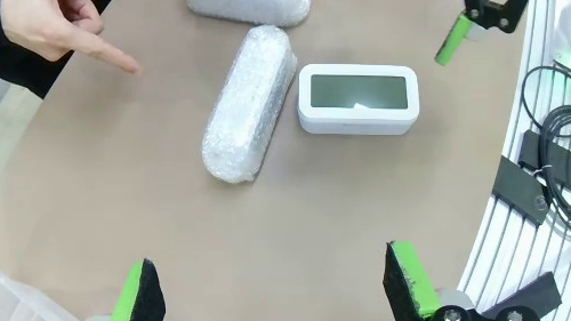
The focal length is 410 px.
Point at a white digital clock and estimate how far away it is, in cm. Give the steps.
Location: (360, 99)
Opposite edges: (298, 99), (418, 99)
Span in the image = 418 − 298 = 120 px
True span ≈ 13.6 cm
Depth = focal length × true span / span in the image = 410 × 13.6 / 120 = 46.5 cm
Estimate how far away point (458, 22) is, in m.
0.22
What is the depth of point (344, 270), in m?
0.43
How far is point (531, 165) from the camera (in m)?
0.56
